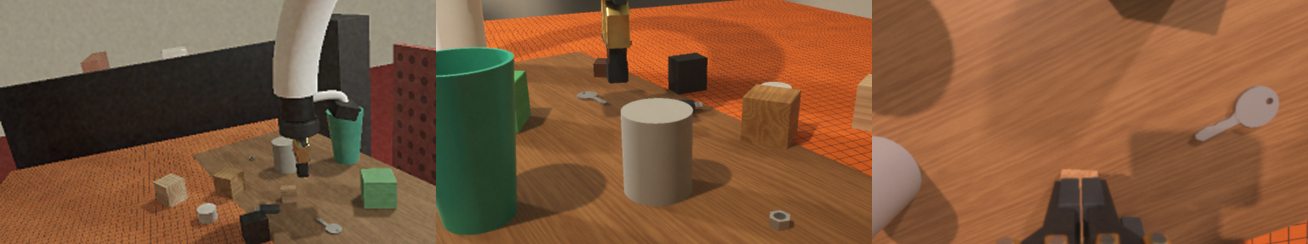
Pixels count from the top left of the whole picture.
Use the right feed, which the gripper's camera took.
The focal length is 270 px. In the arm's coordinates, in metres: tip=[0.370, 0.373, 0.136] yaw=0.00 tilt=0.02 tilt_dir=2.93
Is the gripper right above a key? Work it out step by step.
Key: pixel (1245, 111)
Going straight down, the gripper lands at: (1081, 150)
Offset right in the image ~ 0.094 m
Offset up in the image ~ 0.024 m
Image right, in the arm's axes = (cos(yaw), sin(yaw)) = (cos(0.00), sin(0.00)) = (1.000, 0.000)
Image up, in the arm's axes = (-sin(yaw), cos(yaw)) = (0.000, 1.000)
Move = offset right * image right + offset up * image up = 0.094 * (1.000, 0.000) + 0.024 * (0.000, 1.000) = (0.094, 0.024) m
New position = tip + move = (0.370, 0.373) + (0.094, 0.024) = (0.464, 0.397) m
Length of the move = sqrt(0.094**2 + 0.024**2) = 0.097 m
Lined up (within 0.02 m)? 0.097 >= 0.02, so no
